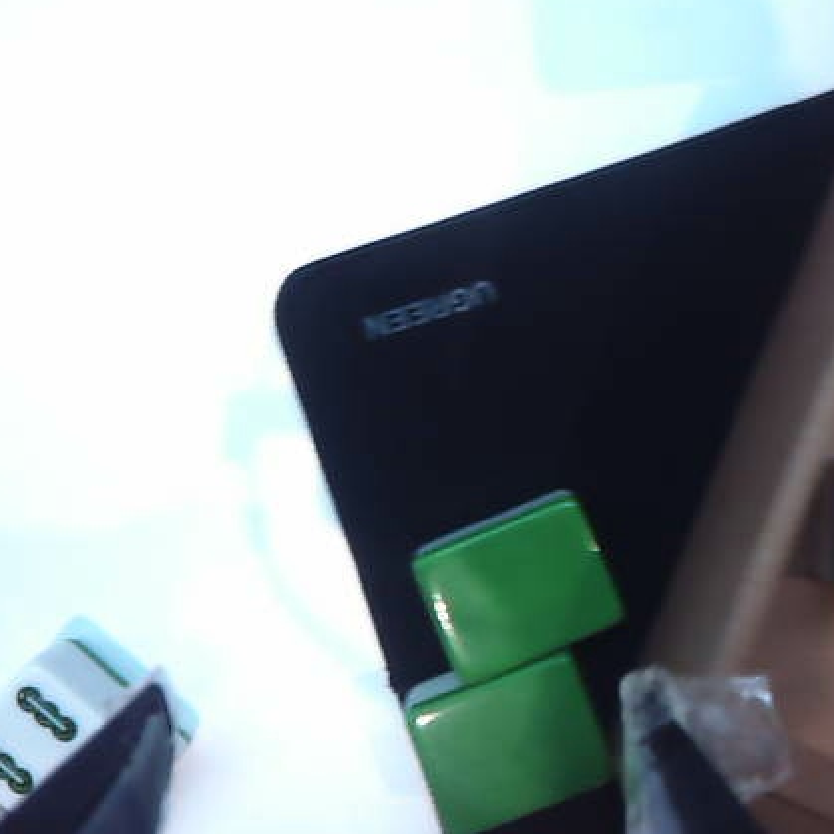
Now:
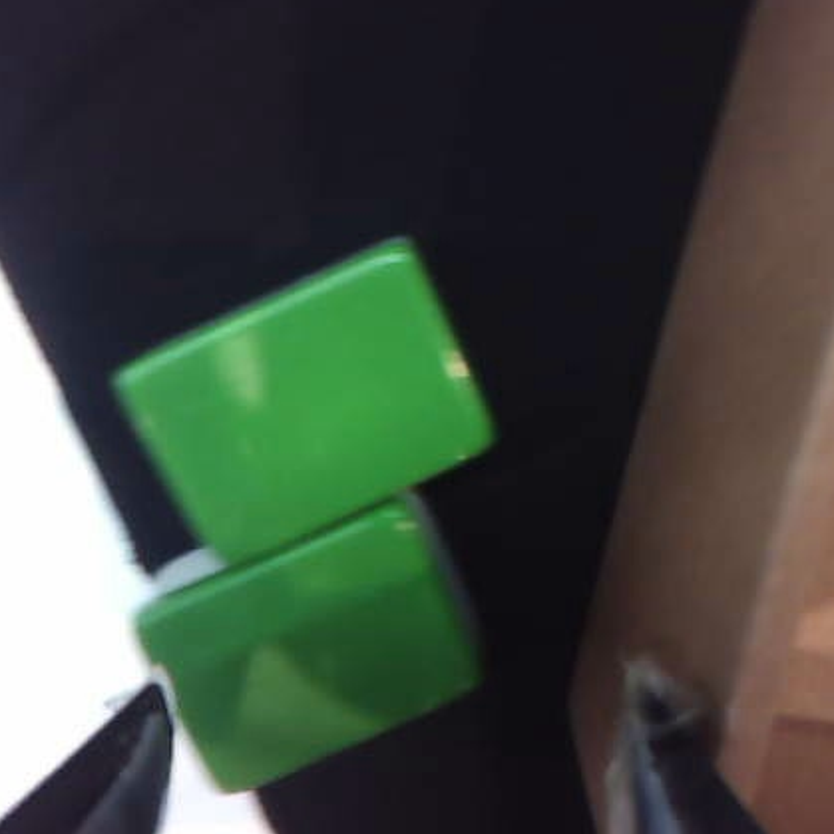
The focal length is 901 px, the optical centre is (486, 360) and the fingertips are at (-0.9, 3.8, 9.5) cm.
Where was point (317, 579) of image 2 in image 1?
[519, 697]
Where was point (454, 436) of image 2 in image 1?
[600, 612]
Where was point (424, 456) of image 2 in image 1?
[583, 624]
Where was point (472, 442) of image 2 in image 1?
[610, 617]
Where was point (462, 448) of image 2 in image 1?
[604, 621]
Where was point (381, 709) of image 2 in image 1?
[553, 788]
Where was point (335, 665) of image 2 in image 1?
[528, 755]
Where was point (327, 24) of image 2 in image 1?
[526, 370]
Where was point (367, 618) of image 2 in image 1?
[548, 725]
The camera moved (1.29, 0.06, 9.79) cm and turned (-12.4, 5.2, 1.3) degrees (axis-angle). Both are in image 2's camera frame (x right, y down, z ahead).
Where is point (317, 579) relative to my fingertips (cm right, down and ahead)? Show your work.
In image 1: (519, 697)
Lens distortion: small
With the camera's turn undone = (519, 697) rotated by (12.4, -5.2, -1.3) degrees = (442, 488)
Shift in x = 442 - 317 = 125 px
Pixels from centre = 442 - 486 = -44 px
Depth = (focal length * move right - pixels from centre * move ahead) / shift = (901 * 1.29 - (-44) * 9.79) / 125 = (1162.29 - (-430.76)) / 125 = 1593.05 / 125 = 12.7 cm
Right of the camera = (x - centre x) * depth / focal length = (317 - 486) * 12.7 / 901 = -2.4 cm
Down from the camera = (y - centre y) * depth / focal length = (579 - 360) * 12.7 / 901 = 3.1 cm
Offset = (right, down, depth) - fingertips = (-2.4, 3.1, 12.7) - (-0.9, 3.8, 9.5) = (-1.5, -0.7, 3.2) cm
If I closed now, would that point be between the fingertips? no
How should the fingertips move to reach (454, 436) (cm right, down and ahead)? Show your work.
In image 1: (600, 612)
Lens distortion: small
With the camera's turn undone = (600, 612) rotated by (12.4, -5.2, -1.3) degrees = (518, 408)
Shift in x = 518 - 454 = 64 px
Pixels from centre = 518 - 486 = 32 px
Depth = (focal length * move right - pixels from centre * move ahead) / shift = (901 * 1.29 - 32 * 9.79) / 64 = (1162.29 - 313.28) / 64 = 849.01 / 64 = 13.3 cm
Right of the camera = (x - centre x) * depth / focal length = (454 - 486) * 13.3 / 901 = -0.5 cm
Down from the camera = (y - centre y) * depth / focal length = (436 - 360) * 13.3 / 901 = 1.1 cm
Offset = (right, down, depth) - fingertips = (-0.5, 1.1, 13.3) - (-0.9, 3.8, 9.5) = (0.4, -2.7, 3.8) cm
If I closed now, would that point be between the fingertips? no
